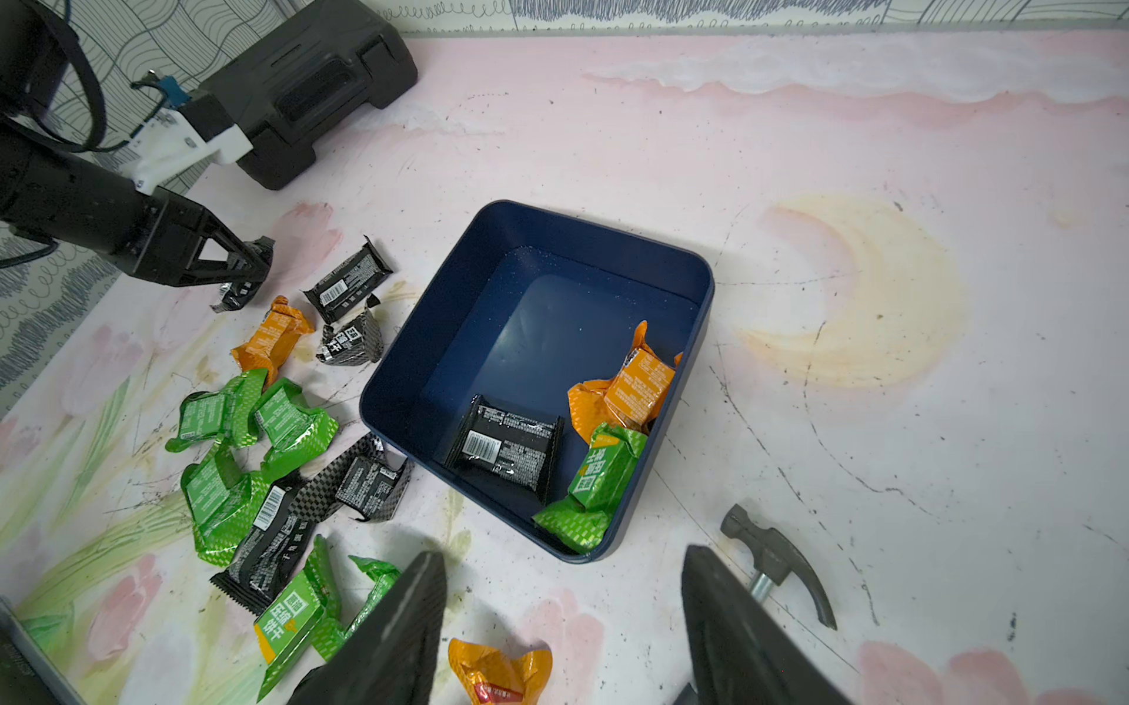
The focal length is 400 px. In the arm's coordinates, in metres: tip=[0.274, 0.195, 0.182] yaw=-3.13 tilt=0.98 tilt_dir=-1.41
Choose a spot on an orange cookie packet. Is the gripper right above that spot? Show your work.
Orange cookie packet: pixel (500, 679)
Where the gripper would land: (619, 575)
Error right in the picture ≈ -0.066 m
Error up in the picture ≈ -0.047 m
Picture right, in the arm's axes = (cos(yaw), sin(yaw)) = (cos(-3.13), sin(-3.13)) = (-1.000, -0.012)
Picture up, in the arm's axes = (-sin(yaw), cos(yaw)) = (0.012, -1.000)
Move = error right · picture right + error up · picture up = -0.066 · (-1.000, -0.012) + (-0.047) · (0.012, -1.000) = (0.065, 0.048) m
Target = tip + move = (0.274, 0.195) + (0.065, 0.048) = (0.339, 0.243) m
Length of the move = √(0.065² + 0.048²) = 0.081 m
Lined up (within 0.02 m)? 0.081 ≥ 0.02, so no
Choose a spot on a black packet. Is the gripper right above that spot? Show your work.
Black packet: pixel (507, 444)
Where the gripper would land: (619, 575)
Error right in the picture ≈ -0.068 m
Error up in the picture ≈ 0.072 m
Picture right, in the arm's axes = (cos(yaw), sin(yaw)) = (cos(-3.13), sin(-3.13)) = (-1.000, -0.012)
Picture up, in the arm's axes = (-sin(yaw), cos(yaw)) = (0.012, -1.000)
Move = error right · picture right + error up · picture up = -0.068 · (-1.000, -0.012) + 0.072 · (0.012, -1.000) = (0.069, -0.071) m
Target = tip + move = (0.274, 0.195) + (0.069, -0.071) = (0.343, 0.124) m
Length of the move = √(0.069² + (-0.071)²) = 0.099 m
Lined up (within 0.02 m)? 0.099 ≥ 0.02, so no
